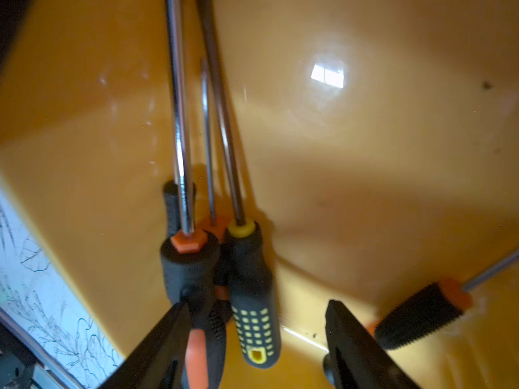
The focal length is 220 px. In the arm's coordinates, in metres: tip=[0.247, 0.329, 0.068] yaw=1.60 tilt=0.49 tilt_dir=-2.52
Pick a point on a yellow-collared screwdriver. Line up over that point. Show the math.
Yellow-collared screwdriver: pixel (250, 286)
Going straight down, the gripper lands at: (266, 299)
Gap right in the picture ≈ -0.007 m
Gap up in the picture ≈ 0.005 m
Picture right, in the arm's axes = (cos(yaw), sin(yaw)) = (cos(1.60), sin(1.60)) = (-0.029, 1.000)
Picture up, in the arm's axes = (-sin(yaw), cos(yaw)) = (-1.000, -0.029)
Move = gap right × picture right + gap up × picture up = -0.007 × (-0.029, 1.000) + 0.005 × (-1.000, -0.029) = (-0.005, -0.007) m
New position = tip + move = (0.247, 0.329) + (-0.005, -0.007) = (0.242, 0.322) m
Distance to move = √((-0.005)² + (-0.007)²) = 0.009 m
Lined up to begin with (within 0.02 m)? 0.009 < 0.02, so yes
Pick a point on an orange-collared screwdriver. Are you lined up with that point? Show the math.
Orange-collared screwdriver: pixel (189, 265)
Going straight down, the gripper lands at: (266, 299)
Gap right in the picture ≈ -0.026 m
Gap up in the picture ≈ 0.022 m
Picture right, in the arm's axes = (cos(yaw), sin(yaw)) = (cos(1.60), sin(1.60)) = (-0.029, 1.000)
Picture up, in the arm's axes = (-sin(yaw), cos(yaw)) = (-1.000, -0.029)
Move = gap right × picture right + gap up × picture up = -0.026 × (-0.029, 1.000) + 0.022 × (-1.000, -0.029) = (-0.021, -0.027) m
New position = tip + move = (0.247, 0.329) + (-0.021, -0.027) = (0.226, 0.302) m
Distance to move = √((-0.021)² + (-0.027)²) = 0.034 m
Lined up (within 0.02 m)? 0.034 ≥ 0.02, so no
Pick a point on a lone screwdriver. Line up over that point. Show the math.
Lone screwdriver: pixel (422, 313)
Going straight down, the gripper lands at: (266, 299)
Gap right in the picture ≈ 0.069 m
Gap up in the picture ≈ 0.000 m
Picture right, in the arm's axes = (cos(yaw), sin(yaw)) = (cos(1.60), sin(1.60)) = (-0.029, 1.000)
Picture up, in the arm's axes = (-sin(yaw), cos(yaw)) = (-1.000, -0.029)
Move = gap right × picture right + gap up × picture up = 0.069 × (-0.029, 1.000) + 0.000 × (-1.000, -0.029) = (-0.002, 0.069) m
New position = tip + move = (0.247, 0.329) + (-0.002, 0.069) = (0.245, 0.398) m
Distance to move = √((-0.002)² + 0.069²) = 0.069 m
Lined up to begin with (within 0.02 m)? 0.069 ≥ 0.02, so no
